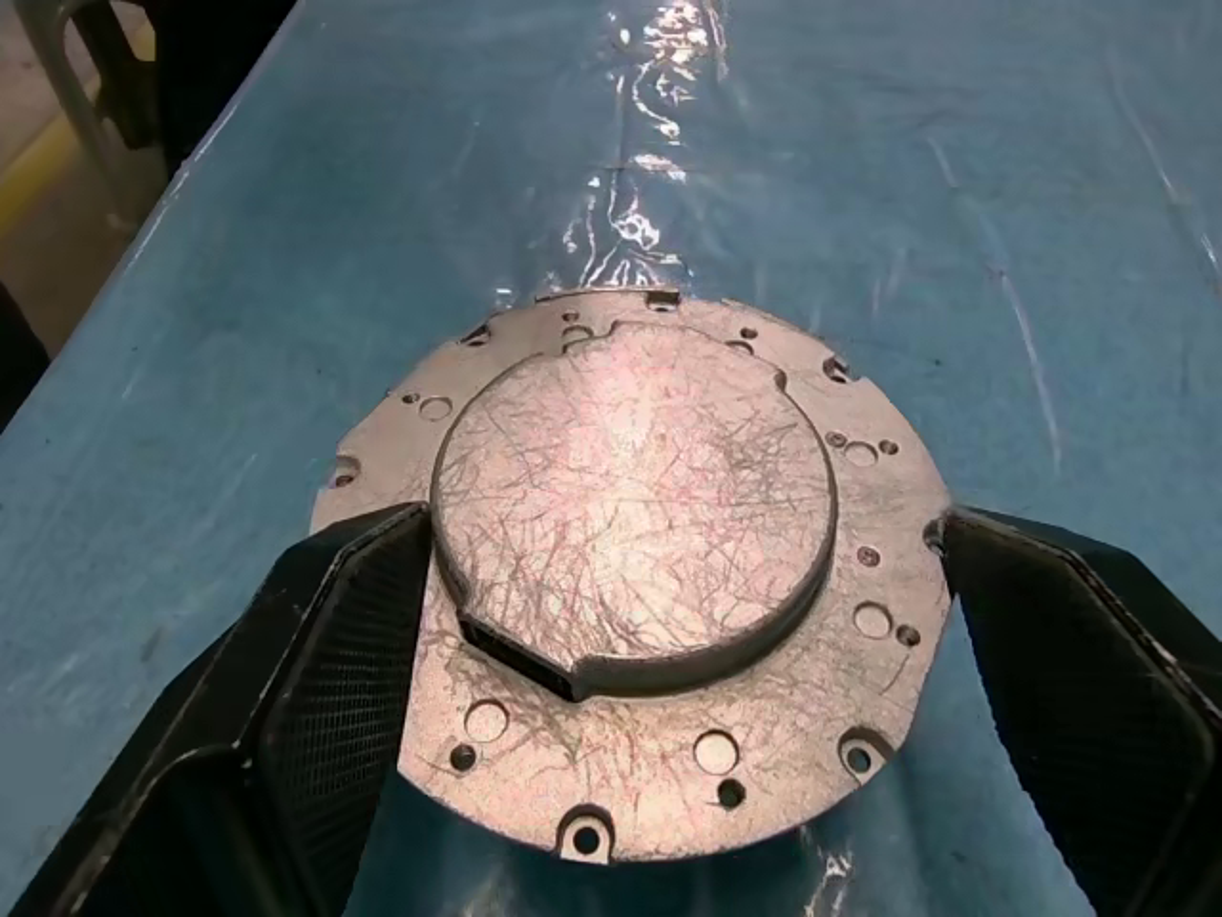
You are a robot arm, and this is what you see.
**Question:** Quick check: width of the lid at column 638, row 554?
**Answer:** The span of the lid at column 638, row 554 from edge to edge is 7.8 cm.

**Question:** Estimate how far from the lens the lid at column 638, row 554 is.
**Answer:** The lid at column 638, row 554 appears at a camera distance of 9.9 cm.

